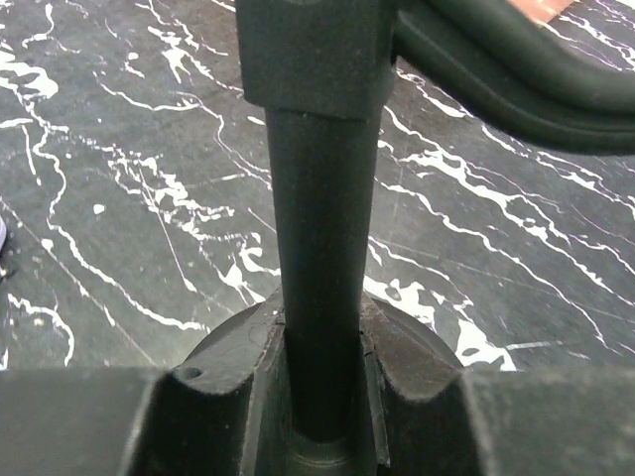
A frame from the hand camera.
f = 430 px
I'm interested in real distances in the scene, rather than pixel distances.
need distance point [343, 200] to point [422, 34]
2.8 centimetres
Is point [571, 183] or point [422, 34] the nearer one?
point [422, 34]
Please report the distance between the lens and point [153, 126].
24.4 centimetres
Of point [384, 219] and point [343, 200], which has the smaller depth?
point [343, 200]
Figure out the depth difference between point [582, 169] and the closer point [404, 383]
21.5 centimetres
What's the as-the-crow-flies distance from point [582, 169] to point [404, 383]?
28.0 centimetres
